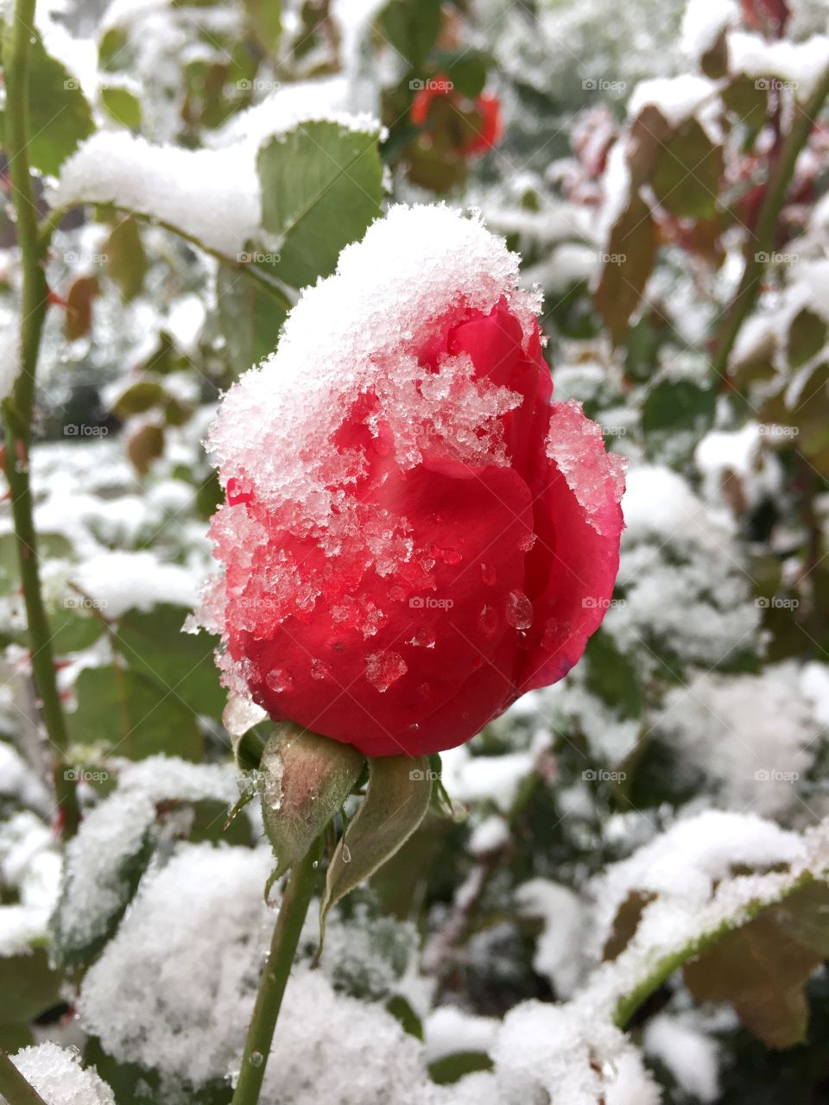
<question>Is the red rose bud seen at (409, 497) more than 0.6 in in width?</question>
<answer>Yep.</answer>
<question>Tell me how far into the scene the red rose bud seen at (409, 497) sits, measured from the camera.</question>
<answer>4.4 in.</answer>
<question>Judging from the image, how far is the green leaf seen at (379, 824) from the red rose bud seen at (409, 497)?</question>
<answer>1.2 in.</answer>
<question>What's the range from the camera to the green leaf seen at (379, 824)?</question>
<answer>4.7 in.</answer>
